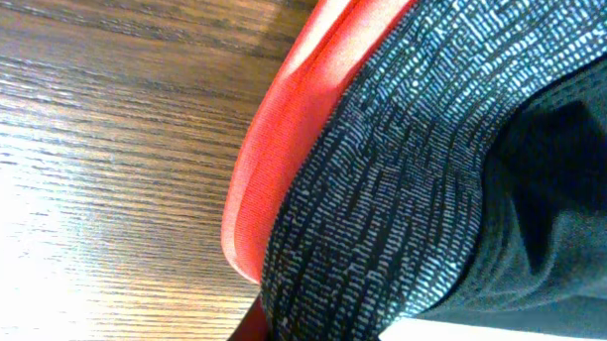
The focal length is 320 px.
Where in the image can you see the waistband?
(386, 192)

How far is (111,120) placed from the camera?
0.070 m

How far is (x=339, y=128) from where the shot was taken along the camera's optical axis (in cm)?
7.3

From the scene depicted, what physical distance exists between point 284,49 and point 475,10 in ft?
0.135

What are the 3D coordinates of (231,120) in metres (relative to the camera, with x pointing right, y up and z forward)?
(-0.017, 0.012, 0.074)

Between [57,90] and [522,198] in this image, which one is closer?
[57,90]

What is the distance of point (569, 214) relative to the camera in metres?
0.091

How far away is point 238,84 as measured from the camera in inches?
2.82

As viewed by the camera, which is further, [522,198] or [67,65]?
[522,198]

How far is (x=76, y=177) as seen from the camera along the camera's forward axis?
73 mm

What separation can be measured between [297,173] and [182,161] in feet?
0.090

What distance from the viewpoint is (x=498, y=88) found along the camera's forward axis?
3.00 inches

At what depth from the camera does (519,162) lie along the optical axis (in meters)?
0.087

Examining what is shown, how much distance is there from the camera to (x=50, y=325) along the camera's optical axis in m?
0.088

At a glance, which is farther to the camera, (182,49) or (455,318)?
(455,318)

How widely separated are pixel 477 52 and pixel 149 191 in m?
0.083

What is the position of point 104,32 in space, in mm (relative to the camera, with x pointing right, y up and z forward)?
(-39, 27, 64)

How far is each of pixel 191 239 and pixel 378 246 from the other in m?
0.049
